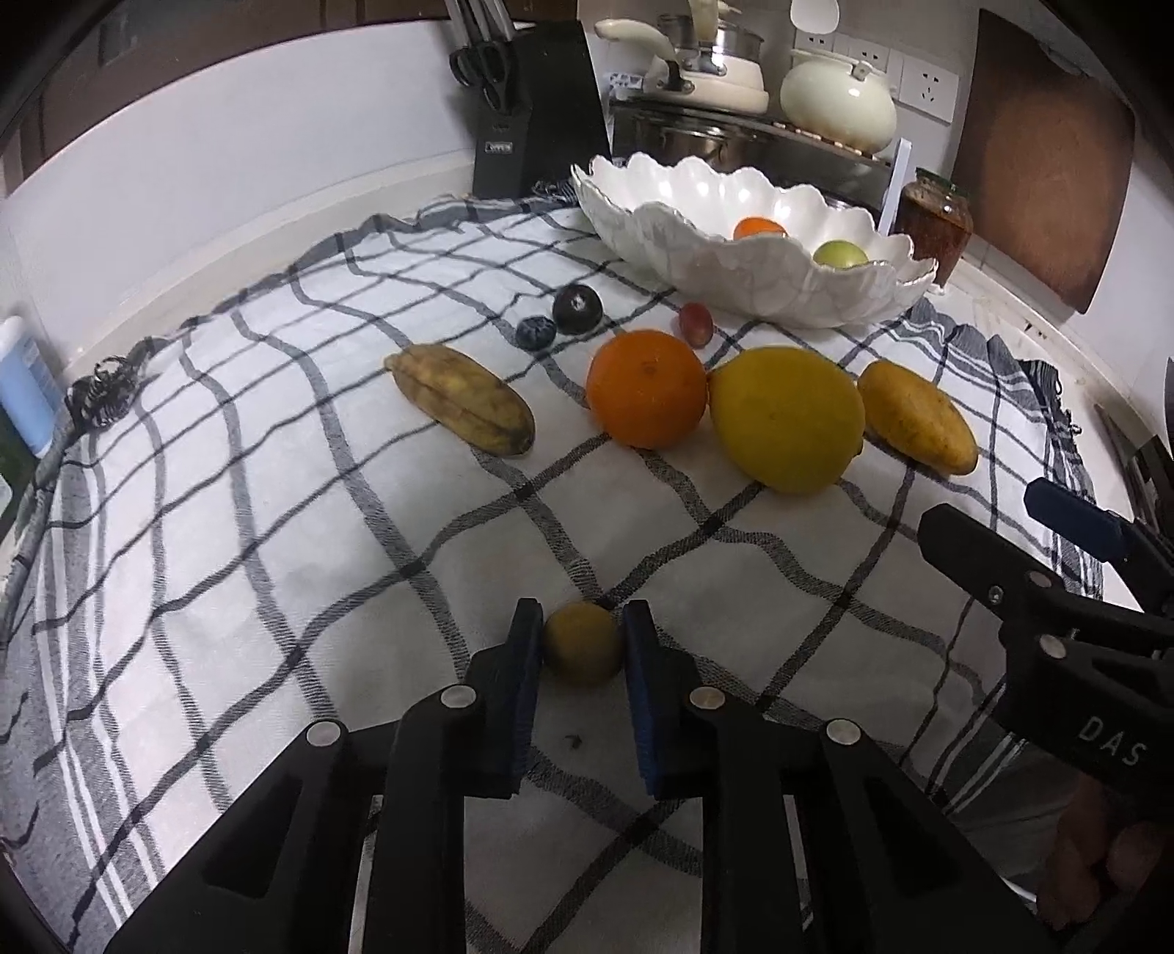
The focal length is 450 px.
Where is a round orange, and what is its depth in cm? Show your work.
Position in the image: (646, 387)
Opposite edges: (584, 389), (707, 389)
Span in the image = 707 − 584 = 123 px
True span ≈ 4.7 cm
Depth = focal length × true span / span in the image = 450 × 4.7 / 123 = 17.2 cm
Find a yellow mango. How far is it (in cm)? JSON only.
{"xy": [918, 417], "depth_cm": 16.9}
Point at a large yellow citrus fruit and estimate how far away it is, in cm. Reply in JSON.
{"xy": [787, 419], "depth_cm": 14.4}
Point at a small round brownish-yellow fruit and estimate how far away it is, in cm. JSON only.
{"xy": [584, 652], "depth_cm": 11.0}
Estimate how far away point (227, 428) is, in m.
0.19
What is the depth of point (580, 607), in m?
0.12
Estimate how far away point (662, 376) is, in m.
0.16
